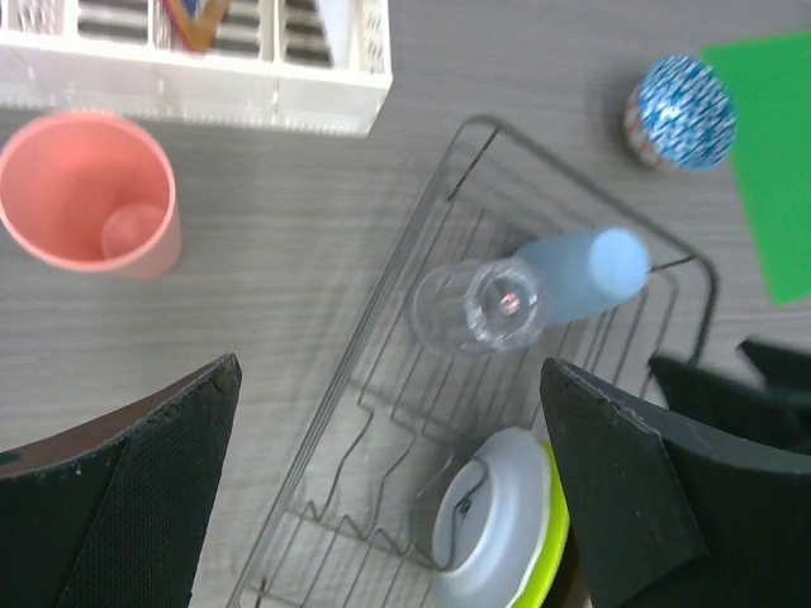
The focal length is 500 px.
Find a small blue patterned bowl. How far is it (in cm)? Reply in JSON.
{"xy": [679, 113], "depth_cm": 51.9}
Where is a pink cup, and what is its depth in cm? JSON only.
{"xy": [89, 205], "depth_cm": 34.3}
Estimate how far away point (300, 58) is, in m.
0.43
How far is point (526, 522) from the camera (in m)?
0.31
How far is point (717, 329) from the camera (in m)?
0.54
